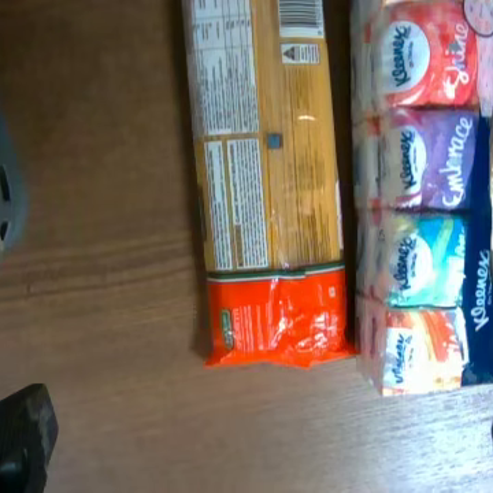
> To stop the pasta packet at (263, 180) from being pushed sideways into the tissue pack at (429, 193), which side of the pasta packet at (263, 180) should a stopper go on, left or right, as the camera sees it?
right
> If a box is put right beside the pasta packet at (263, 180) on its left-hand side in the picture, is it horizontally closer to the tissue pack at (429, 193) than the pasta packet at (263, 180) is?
no
